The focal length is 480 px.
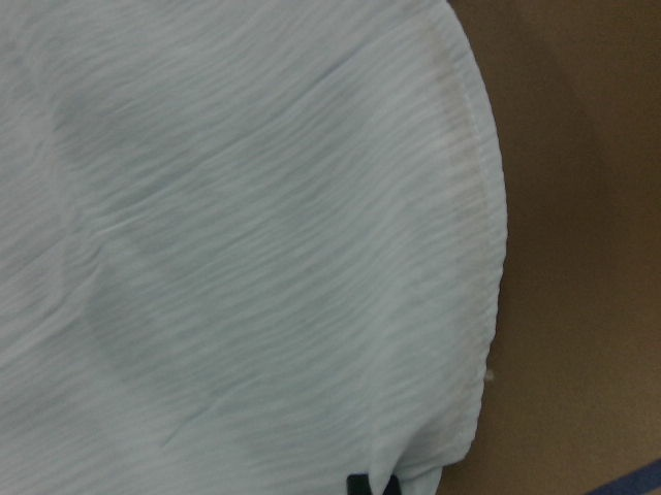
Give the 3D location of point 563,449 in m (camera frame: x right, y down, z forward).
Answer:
(0.088, 0.078, 0.182)

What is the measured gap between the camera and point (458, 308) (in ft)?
0.575

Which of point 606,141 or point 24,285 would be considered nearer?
point 606,141

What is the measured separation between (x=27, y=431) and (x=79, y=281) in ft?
0.228

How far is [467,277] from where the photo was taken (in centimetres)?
17.8

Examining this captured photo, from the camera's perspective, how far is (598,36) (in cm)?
17.6

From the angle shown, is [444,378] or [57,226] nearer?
[444,378]

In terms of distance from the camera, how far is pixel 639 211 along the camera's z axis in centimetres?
17.6

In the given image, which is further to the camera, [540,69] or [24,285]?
[24,285]

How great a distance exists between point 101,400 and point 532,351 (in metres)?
0.175

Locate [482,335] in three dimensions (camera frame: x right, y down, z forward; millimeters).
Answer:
(57, 34, 181)

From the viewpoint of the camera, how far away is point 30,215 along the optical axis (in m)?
0.200

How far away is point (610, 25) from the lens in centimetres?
17.5

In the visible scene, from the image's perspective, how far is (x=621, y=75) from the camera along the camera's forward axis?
0.175m

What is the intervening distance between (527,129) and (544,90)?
1.6 cm

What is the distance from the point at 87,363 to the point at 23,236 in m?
0.060

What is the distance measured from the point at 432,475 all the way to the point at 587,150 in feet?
0.436

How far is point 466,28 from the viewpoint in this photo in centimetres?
18.1

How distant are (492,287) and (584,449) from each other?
2.79 inches

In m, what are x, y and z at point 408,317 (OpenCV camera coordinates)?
(0.028, 0.026, 0.175)

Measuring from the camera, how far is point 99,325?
0.645 feet
